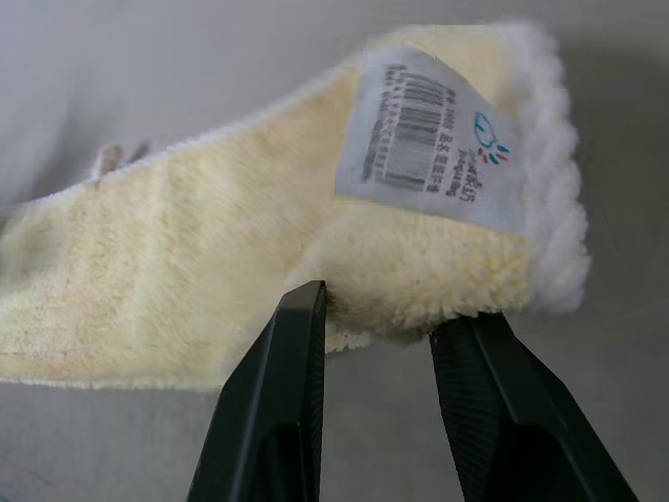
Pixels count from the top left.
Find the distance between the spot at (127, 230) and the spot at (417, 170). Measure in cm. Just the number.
16
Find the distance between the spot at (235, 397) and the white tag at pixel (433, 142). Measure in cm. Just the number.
6
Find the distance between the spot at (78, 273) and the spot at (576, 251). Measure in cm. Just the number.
21
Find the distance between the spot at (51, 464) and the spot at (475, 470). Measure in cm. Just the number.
23
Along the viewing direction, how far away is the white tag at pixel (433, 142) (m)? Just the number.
0.08
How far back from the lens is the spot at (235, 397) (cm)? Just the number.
6
